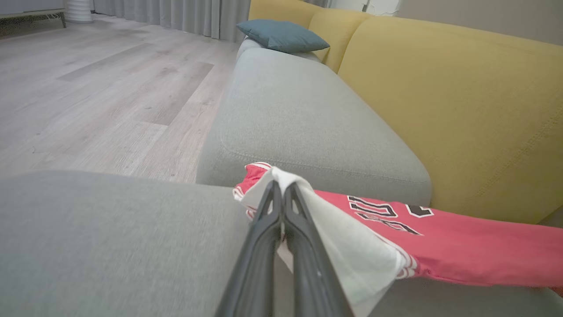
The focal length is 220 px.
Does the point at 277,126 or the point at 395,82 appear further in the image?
the point at 395,82

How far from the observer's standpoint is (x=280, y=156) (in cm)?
43.5

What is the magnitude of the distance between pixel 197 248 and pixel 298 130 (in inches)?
13.92

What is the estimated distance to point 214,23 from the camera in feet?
9.54

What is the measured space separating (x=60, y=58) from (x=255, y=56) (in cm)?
140.7

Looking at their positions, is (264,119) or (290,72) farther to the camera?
(290,72)

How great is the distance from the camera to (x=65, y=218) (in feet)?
0.67

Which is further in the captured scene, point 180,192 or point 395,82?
point 395,82

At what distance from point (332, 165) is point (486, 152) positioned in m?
0.34

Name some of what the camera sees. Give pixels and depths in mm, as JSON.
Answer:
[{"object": "yellow backrest", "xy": [462, 110], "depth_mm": 520}]

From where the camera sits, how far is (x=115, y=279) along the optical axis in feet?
0.56

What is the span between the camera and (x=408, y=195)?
0.50 metres

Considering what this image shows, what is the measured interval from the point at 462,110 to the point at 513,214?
0.27 meters

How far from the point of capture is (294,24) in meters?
1.50

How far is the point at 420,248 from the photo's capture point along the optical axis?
0.592 ft

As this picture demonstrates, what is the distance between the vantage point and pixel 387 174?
1.580 feet

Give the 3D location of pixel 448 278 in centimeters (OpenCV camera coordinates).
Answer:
(13.4, 8.9, 16.7)

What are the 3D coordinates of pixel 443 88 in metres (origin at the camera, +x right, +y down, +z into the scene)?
(0.450, -0.221, 0.584)
